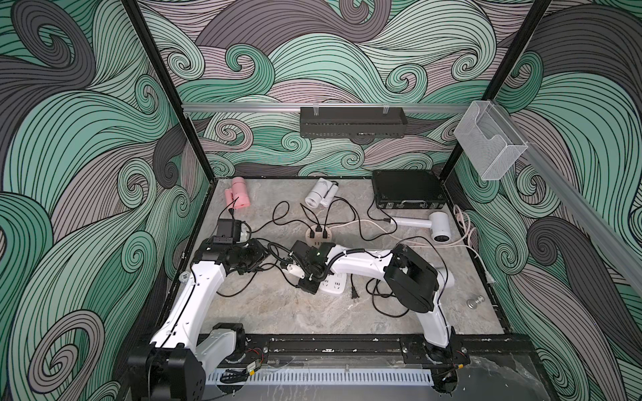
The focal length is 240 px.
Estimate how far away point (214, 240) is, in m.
0.623
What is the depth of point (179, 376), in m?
0.378
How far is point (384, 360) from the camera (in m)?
0.727
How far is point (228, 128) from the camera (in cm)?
106.7
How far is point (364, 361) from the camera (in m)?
0.734
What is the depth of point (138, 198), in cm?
77.5
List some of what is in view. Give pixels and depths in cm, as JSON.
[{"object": "black left corner post", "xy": [188, 124], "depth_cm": 101.5}, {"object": "black base rail", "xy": [381, 350], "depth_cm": 75.9}, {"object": "black corner frame post", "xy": [450, 167], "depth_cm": 119.2}]
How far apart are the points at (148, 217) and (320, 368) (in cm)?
73.5
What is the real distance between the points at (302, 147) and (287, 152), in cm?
7.6
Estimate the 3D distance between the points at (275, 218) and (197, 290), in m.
0.607
